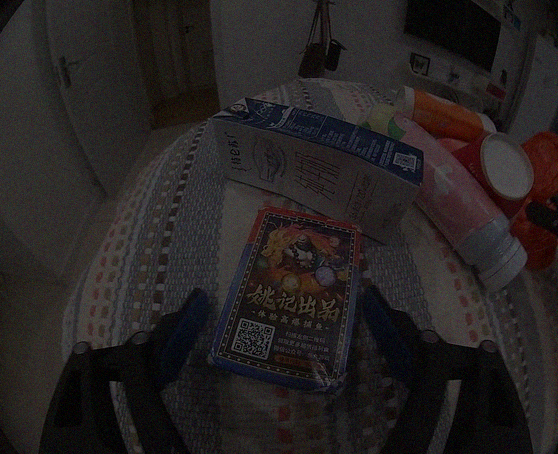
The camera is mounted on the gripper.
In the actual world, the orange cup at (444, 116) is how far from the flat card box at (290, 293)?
9.7 inches.
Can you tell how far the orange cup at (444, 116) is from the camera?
7.2 inches.
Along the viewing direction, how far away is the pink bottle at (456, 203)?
4.7 inches.
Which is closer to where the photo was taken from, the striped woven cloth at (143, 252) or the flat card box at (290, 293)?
The flat card box.
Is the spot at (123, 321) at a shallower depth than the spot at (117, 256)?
Yep.
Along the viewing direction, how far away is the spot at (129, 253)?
5.7 inches.
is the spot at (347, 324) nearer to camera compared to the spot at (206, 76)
Yep.
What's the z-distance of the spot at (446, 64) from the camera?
47.1 inches.
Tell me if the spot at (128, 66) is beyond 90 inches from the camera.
Nope.
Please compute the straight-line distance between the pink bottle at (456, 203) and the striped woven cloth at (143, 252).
8.6 inches.
